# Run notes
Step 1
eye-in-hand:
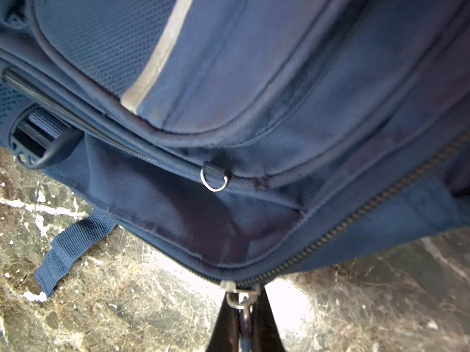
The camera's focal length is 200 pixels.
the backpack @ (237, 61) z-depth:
7 cm
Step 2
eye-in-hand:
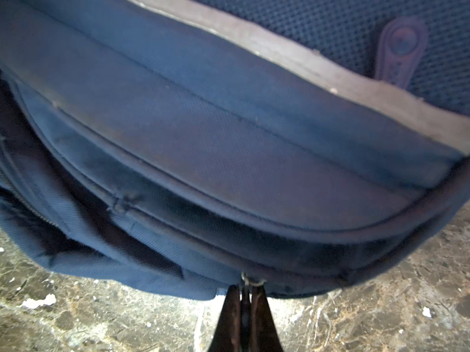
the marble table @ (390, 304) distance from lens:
15 cm
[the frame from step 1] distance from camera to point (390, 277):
10 cm
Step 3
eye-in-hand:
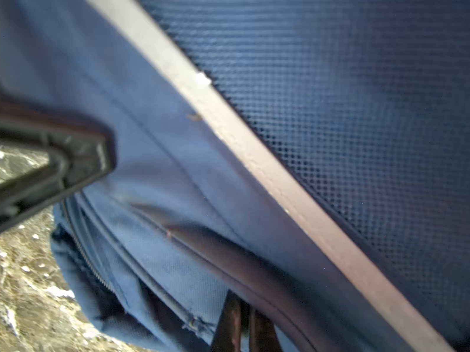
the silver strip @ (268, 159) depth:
6 cm
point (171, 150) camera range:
7 cm
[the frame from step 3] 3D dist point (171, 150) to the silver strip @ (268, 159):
3 cm
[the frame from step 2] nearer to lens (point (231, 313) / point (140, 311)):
point (231, 313)
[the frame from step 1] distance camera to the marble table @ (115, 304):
16 cm
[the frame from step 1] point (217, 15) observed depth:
7 cm
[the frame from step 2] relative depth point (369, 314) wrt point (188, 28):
8 cm
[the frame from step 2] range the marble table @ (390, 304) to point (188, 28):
22 cm
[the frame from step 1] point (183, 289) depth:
14 cm
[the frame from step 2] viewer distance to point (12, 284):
18 cm
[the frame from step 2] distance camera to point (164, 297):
17 cm
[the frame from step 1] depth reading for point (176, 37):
8 cm
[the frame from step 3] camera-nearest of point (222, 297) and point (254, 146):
point (254, 146)
